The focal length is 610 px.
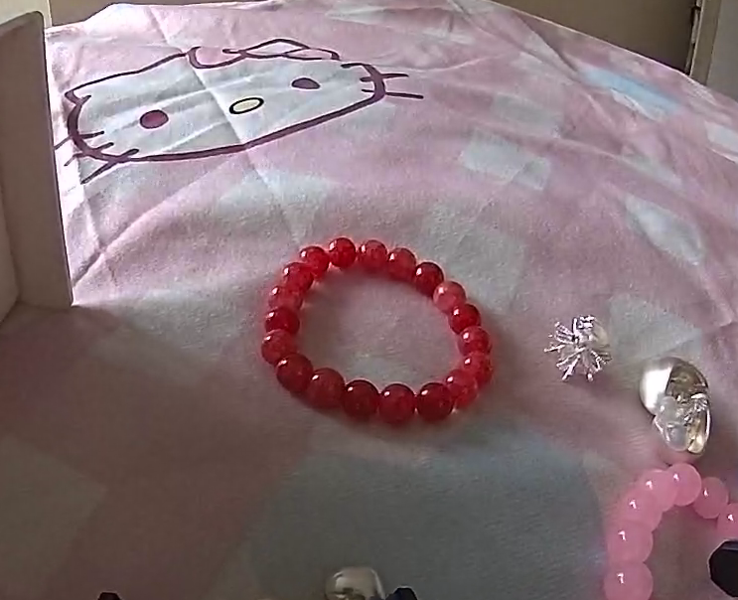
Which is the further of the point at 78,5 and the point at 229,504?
the point at 78,5

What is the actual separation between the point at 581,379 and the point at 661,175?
0.164 m

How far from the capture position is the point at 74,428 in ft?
0.455

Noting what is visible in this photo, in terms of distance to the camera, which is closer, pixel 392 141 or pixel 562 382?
pixel 562 382

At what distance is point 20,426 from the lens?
5.38 inches

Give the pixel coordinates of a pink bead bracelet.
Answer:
[694,593]

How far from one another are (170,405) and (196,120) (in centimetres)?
15.5

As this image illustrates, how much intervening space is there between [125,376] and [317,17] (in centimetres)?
32.9

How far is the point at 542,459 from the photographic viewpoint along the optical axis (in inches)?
5.96

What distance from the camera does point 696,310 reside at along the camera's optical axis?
205 mm

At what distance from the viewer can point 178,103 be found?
0.269 metres

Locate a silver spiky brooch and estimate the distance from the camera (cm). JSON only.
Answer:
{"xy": [582, 350], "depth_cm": 18.2}

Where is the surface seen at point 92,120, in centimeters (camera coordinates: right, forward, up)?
(-12.2, 25.8, 9.0)

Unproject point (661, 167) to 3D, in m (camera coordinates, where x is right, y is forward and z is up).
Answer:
(0.154, 0.292, 0.077)

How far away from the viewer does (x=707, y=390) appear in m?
0.172

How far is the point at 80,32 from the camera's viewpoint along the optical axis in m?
0.374

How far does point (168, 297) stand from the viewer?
182mm

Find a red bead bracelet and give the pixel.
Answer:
(378,345)

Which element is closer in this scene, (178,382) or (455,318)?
(178,382)

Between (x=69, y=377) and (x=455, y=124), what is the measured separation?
197 mm

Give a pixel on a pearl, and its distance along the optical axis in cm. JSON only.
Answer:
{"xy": [354, 583], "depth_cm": 11.4}
